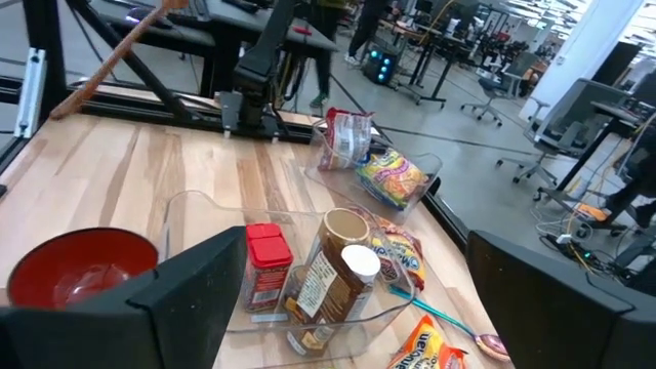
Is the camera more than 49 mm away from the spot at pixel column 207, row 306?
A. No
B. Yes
B.

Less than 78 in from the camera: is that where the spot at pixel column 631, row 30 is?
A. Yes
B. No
B.

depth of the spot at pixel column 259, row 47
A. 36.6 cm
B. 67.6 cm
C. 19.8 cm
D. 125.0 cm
B.

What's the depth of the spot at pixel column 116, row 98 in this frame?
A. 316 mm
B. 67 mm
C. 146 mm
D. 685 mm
D.

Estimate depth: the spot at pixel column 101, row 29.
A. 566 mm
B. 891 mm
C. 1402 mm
A.

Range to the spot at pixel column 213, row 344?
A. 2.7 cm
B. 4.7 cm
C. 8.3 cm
C.

